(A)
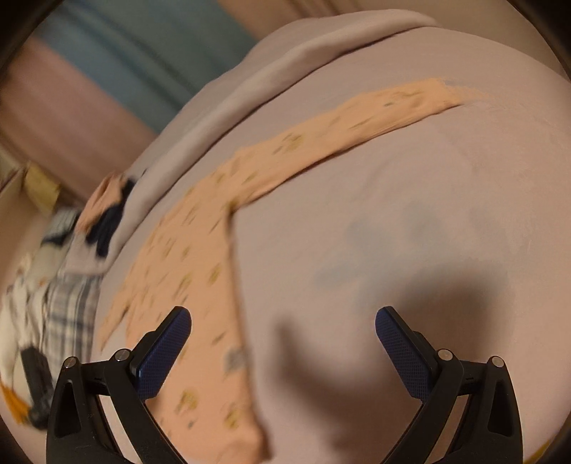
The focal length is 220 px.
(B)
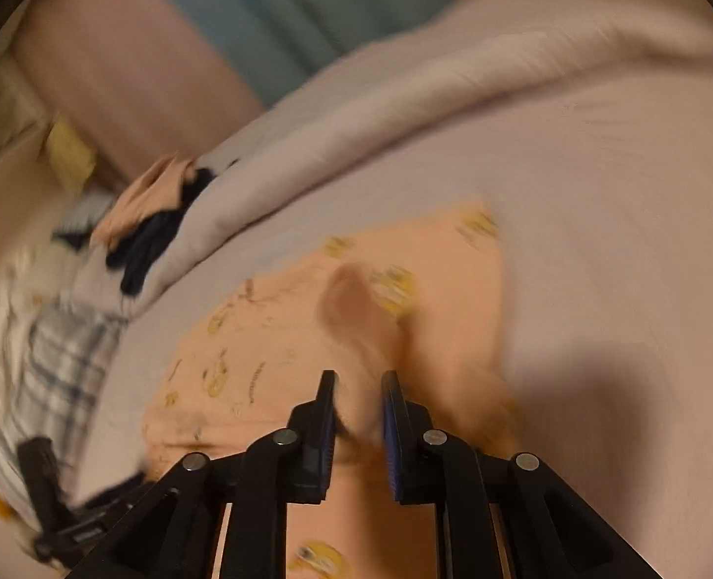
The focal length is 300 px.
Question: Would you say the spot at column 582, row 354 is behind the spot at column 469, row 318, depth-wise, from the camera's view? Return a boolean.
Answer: false

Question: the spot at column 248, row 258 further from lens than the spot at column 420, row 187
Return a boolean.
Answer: true

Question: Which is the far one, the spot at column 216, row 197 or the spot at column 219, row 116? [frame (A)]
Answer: spot at column 219, row 116

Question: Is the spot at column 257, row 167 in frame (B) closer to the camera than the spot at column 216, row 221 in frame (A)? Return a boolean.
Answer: false

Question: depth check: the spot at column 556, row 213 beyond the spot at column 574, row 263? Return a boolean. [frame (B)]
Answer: true

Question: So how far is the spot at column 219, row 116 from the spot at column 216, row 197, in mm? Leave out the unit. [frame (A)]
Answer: 265

